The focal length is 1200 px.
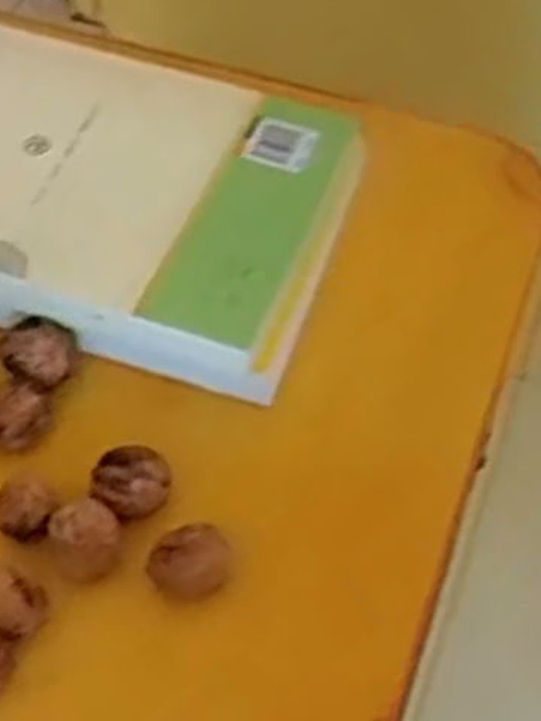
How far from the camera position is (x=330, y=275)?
592 mm

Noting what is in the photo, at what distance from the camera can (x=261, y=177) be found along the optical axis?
0.59 meters

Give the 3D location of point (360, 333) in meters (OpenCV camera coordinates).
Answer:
(0.043, -0.013, 0.587)

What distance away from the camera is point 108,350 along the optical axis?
57.2 centimetres

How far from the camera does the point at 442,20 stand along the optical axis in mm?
1705

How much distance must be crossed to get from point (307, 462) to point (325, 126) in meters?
0.18

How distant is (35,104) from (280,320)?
7.25 inches

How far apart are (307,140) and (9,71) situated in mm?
163

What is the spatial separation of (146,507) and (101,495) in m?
0.02

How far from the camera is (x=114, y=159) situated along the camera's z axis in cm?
60.4

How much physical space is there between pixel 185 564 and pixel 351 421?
4.52 inches

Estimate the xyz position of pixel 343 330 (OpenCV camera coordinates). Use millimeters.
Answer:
(35, -15, 586)

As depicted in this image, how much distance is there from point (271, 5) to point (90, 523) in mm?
1427

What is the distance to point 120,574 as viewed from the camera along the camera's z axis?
51.6cm

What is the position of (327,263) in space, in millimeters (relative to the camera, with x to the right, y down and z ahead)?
(28, -48, 591)

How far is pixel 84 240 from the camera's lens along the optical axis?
59.7 cm

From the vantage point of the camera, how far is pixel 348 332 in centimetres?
58.6

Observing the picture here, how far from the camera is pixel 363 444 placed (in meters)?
0.55
